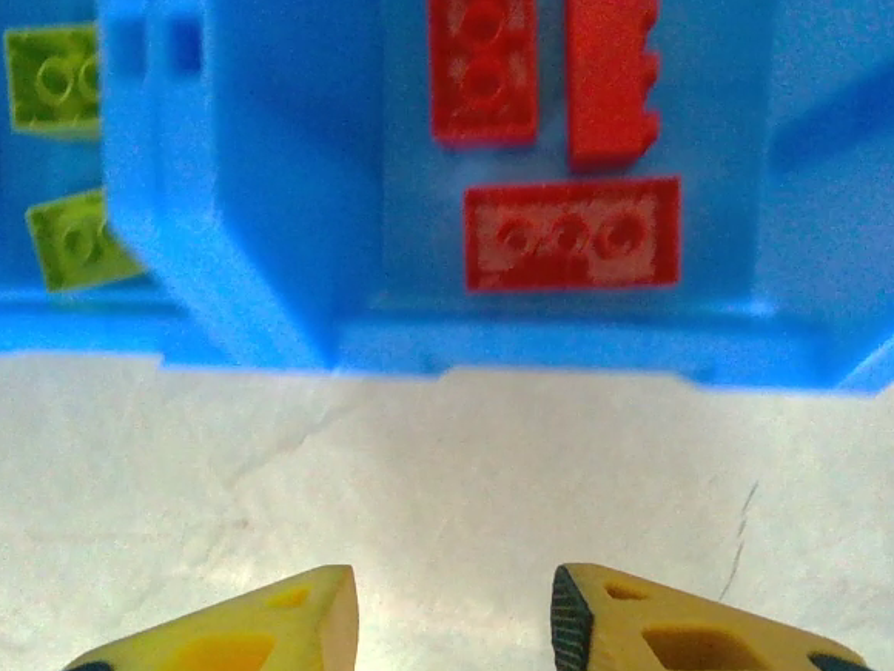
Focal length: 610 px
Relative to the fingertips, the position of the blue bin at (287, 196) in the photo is higher.
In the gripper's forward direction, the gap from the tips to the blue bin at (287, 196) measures 2.9 in.
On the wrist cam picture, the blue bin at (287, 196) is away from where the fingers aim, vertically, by 1.8 in up.
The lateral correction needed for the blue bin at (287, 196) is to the left.
